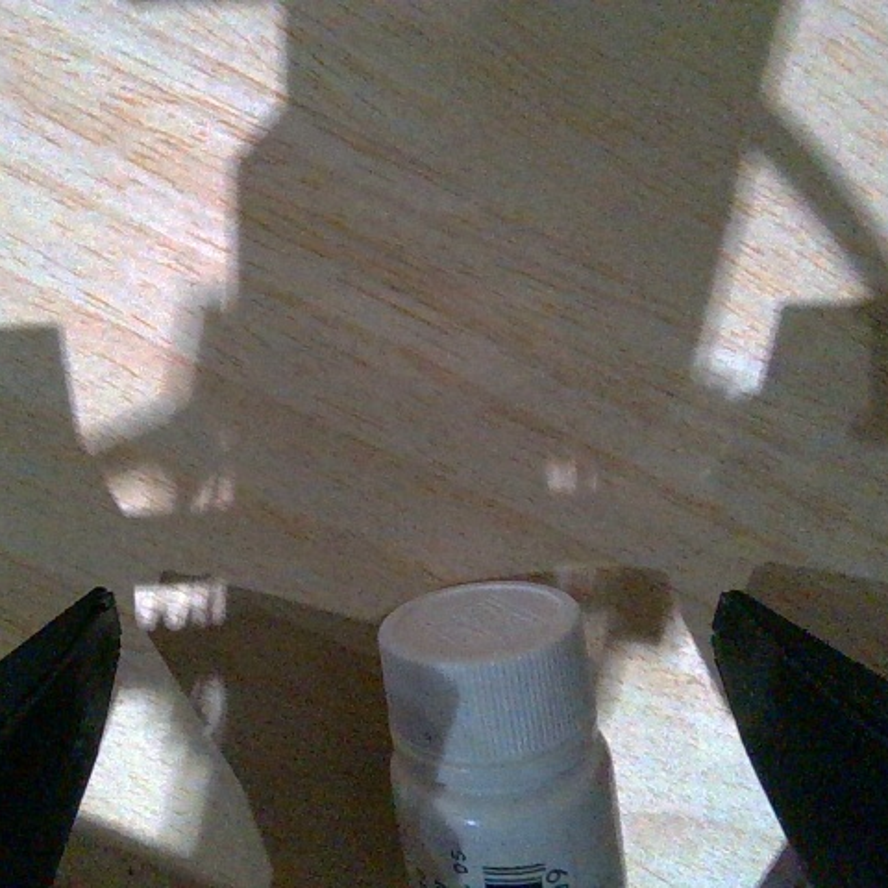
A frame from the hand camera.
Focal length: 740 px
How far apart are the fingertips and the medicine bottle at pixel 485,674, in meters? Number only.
0.013
